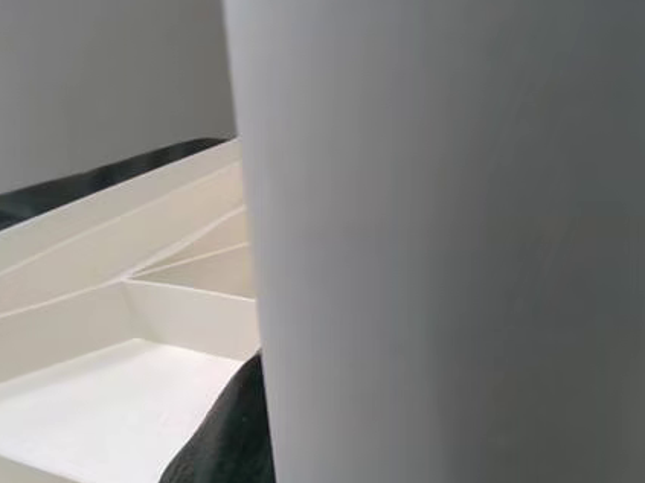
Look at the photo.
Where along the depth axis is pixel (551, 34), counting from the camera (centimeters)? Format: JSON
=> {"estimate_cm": 4.3}
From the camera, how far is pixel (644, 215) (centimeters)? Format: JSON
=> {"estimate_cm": 4.6}
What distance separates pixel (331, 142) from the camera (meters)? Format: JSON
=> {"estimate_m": 0.052}
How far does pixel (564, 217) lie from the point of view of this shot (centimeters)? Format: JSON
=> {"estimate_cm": 4.6}
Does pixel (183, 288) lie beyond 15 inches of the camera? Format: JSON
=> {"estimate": false}
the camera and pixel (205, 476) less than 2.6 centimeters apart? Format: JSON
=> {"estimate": false}
